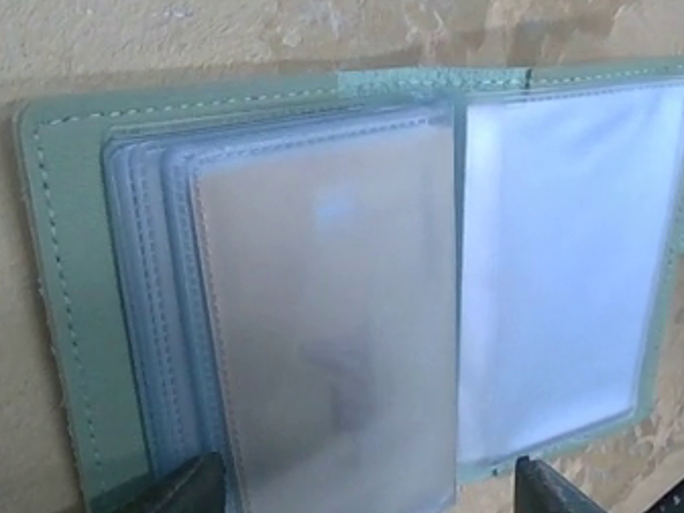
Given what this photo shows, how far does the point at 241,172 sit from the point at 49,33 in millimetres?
35

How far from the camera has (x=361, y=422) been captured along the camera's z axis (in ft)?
0.535

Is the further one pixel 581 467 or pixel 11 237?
pixel 581 467

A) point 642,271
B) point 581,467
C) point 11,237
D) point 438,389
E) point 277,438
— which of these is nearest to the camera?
point 11,237

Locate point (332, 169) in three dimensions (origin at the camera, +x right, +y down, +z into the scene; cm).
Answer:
(-0.1, -1.5, 14.9)

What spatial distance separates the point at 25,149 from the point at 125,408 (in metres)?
0.046

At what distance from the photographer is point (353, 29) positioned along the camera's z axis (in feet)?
0.531

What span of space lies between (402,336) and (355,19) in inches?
2.51

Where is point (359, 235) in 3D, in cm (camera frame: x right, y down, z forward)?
(0.4, -0.4, 15.4)

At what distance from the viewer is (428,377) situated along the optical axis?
17.2 cm

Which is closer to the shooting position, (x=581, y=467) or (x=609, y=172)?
(x=609, y=172)

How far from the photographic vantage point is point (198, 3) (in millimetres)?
142

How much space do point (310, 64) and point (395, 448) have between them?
81 millimetres

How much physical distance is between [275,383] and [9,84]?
0.066 m

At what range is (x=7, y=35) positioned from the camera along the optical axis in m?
0.126

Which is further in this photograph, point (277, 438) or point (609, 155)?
point (609, 155)

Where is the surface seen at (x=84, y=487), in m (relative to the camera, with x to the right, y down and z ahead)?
(-0.046, 0.042, 0.143)

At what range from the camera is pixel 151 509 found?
11.2 centimetres

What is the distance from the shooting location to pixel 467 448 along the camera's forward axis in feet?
0.625

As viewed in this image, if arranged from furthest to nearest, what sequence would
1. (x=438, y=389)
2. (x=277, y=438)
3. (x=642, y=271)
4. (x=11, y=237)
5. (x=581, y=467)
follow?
1. (x=581, y=467)
2. (x=642, y=271)
3. (x=438, y=389)
4. (x=277, y=438)
5. (x=11, y=237)

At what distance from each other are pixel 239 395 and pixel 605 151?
0.321 feet

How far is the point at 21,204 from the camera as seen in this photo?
0.131 metres

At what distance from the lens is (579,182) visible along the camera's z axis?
17.8 cm
